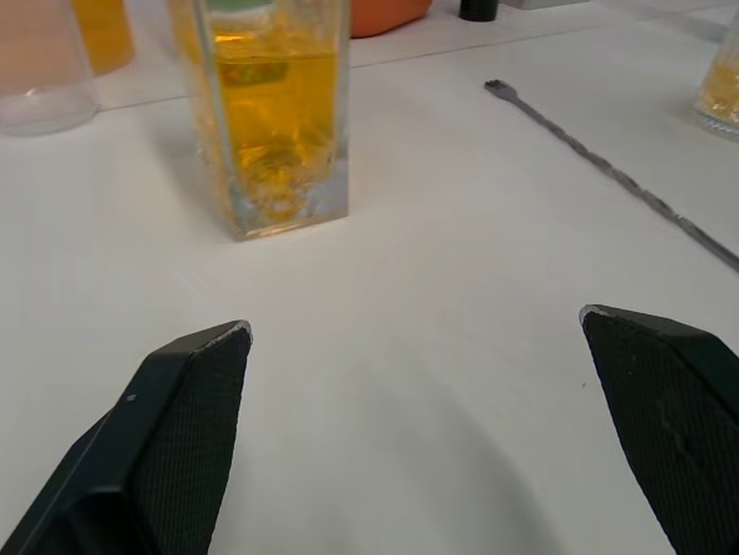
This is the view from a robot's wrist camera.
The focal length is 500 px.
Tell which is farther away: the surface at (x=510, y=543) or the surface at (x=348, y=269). The surface at (x=348, y=269)
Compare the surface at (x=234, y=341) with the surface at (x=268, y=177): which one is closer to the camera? The surface at (x=234, y=341)
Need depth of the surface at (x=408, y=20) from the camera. 18.1 in
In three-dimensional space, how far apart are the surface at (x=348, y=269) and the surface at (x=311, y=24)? 3.5 in
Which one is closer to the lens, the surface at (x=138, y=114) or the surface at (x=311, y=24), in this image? The surface at (x=311, y=24)
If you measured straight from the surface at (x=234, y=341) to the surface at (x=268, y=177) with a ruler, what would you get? 4.6 in
